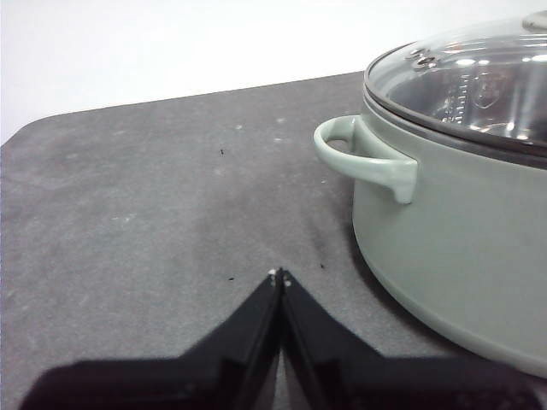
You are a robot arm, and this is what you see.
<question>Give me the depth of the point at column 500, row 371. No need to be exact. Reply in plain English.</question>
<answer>About 55 mm.</answer>
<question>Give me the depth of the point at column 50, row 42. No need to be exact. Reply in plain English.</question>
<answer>Looks like 662 mm.</answer>
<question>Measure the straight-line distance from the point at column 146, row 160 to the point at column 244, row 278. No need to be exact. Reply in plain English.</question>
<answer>I'd say 280 mm.</answer>
